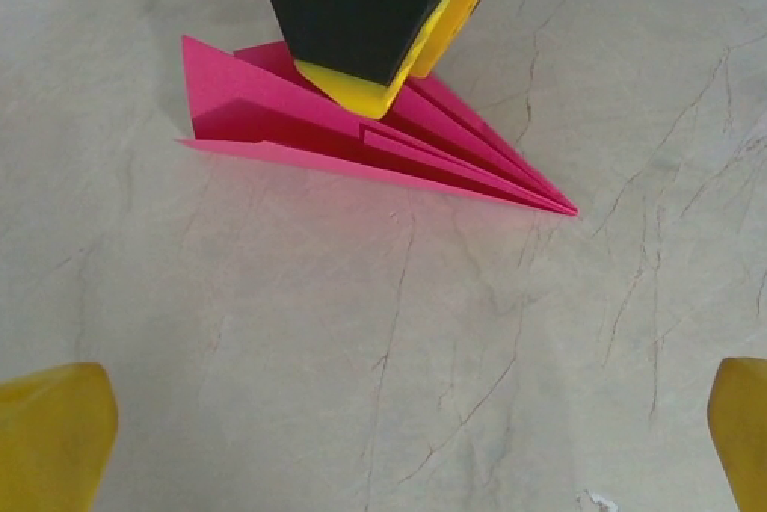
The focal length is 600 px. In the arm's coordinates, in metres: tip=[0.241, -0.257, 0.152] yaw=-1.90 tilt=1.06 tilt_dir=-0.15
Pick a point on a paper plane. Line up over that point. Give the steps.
Paper plane: at (254, 109)
Going straight down, the gripper lands at: (530, 479)
Gap right in the picture ≈ -0.107 m
Gap up in the picture ≈ 0.160 m
Picture right, in the arm's axes = (cos(yaw), sin(yaw)) = (cos(-1.90), sin(-1.90)) = (-0.323, -0.946)
Picture up, in the arm's axes = (-sin(yaw), cos(yaw)) = (0.946, -0.323)
Move = gap right × picture right + gap up × picture up = -0.107 × (-0.323, -0.946) + 0.160 × (0.946, -0.323) = (0.186, 0.050) m
New position = tip + move = (0.241, -0.257) + (0.186, 0.050) = (0.427, -0.207) m
Length of the move = √(0.186² + 0.050²) = 0.193 m
Lined up before the move (within 0.02 m)? 0.193 ≥ 0.02, so no
